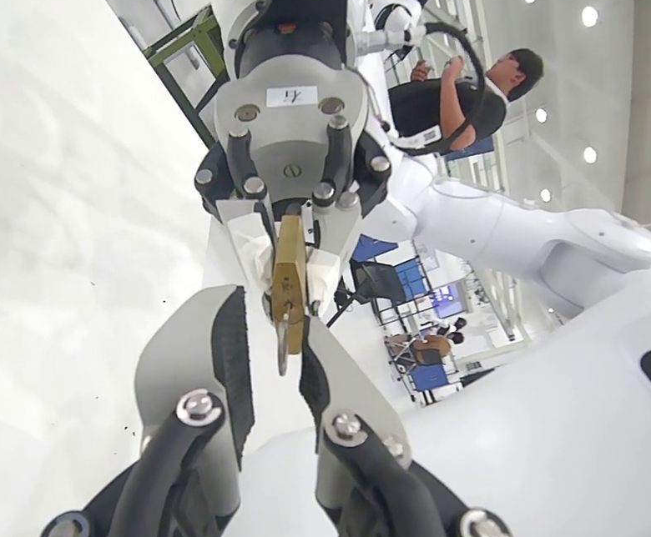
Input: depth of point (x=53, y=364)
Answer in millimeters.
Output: 254 mm
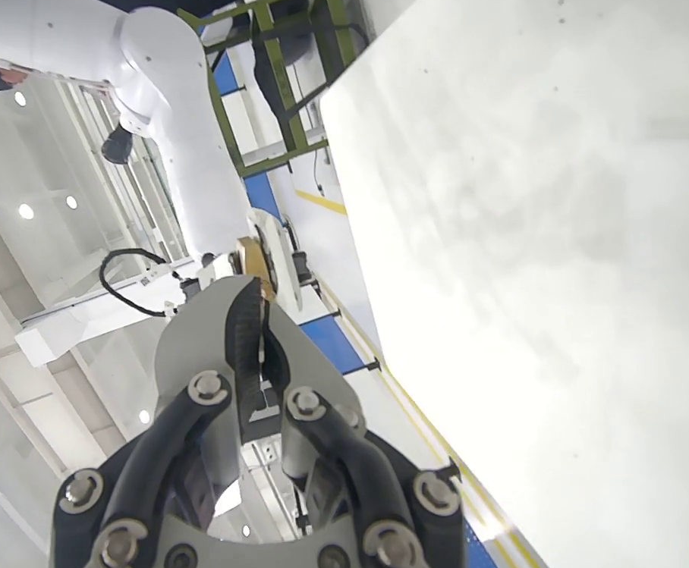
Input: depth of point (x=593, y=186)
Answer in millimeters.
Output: 238 mm
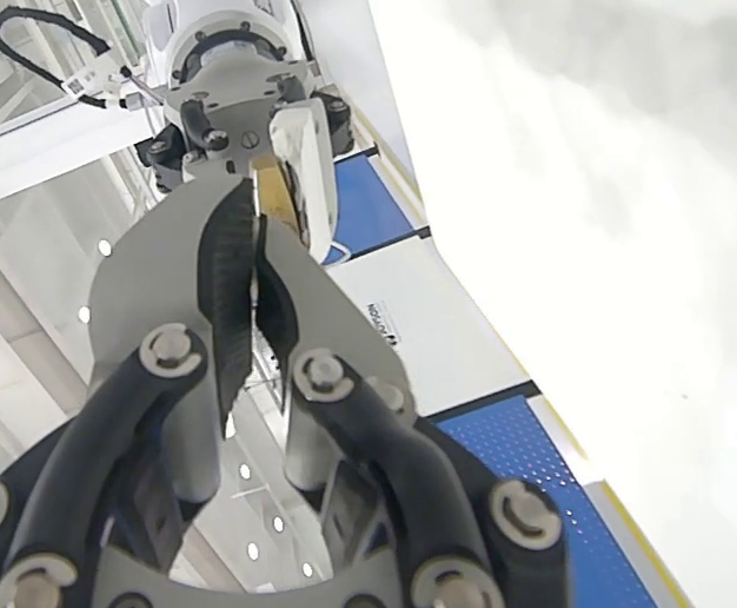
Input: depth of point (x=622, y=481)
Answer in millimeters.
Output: 511 mm
